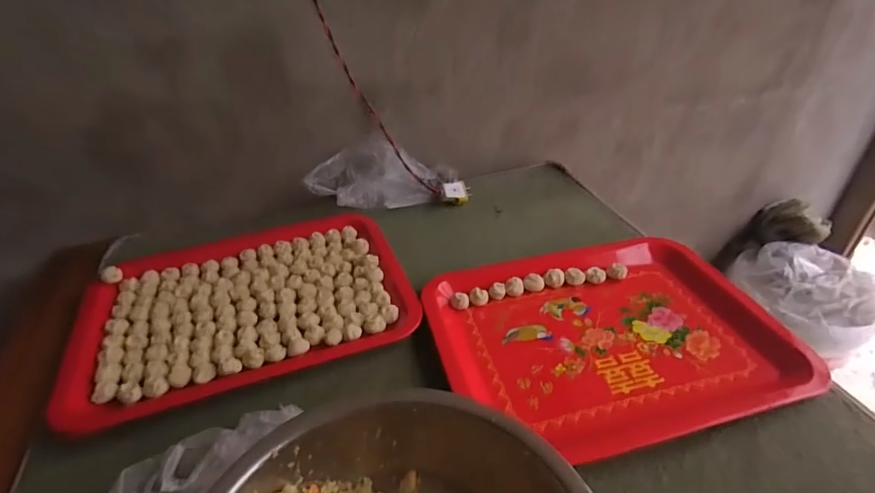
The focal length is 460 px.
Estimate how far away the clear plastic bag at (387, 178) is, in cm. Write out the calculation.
Edge pixels: (305, 176), (458, 176)
Real span: about 24.6 cm
Apparent span = 458 - 305 = 153 px
Distance from the camera = focal length * real span / apparent span = 460 * 24.6 / 153 = 74.0 cm
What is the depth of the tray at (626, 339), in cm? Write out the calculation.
Edge pixels: (451, 390), (787, 328)
Real span: about 39.2 cm
Apparent span = sqrt((787 - 451)^2 + (390 - 328)^2) = 342 px
Distance from the camera = focal length * real span / apparent span = 460 * 39.2 / 342 = 52.7 cm
